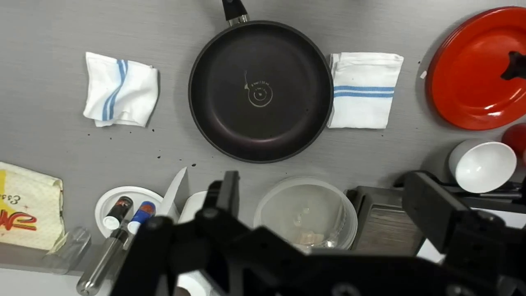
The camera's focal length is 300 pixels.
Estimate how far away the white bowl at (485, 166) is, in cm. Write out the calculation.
Actual span ≈ 12.6 cm
Edges: (482, 139), (482, 193)
Apparent span = 193 - 139 = 54 px
Depth = focal length · actual span / apparent span = 300 · 12.6 / 54 = 70.0 cm
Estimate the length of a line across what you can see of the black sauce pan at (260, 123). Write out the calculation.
Actual span ≈ 30.4 cm
Edges: (195, 60), (328, 121)
Apparent span = √((328 - 195)² + (121 - 60)²) = 146 px
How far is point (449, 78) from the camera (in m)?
0.651
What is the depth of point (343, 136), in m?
0.725
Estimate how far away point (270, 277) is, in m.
0.083
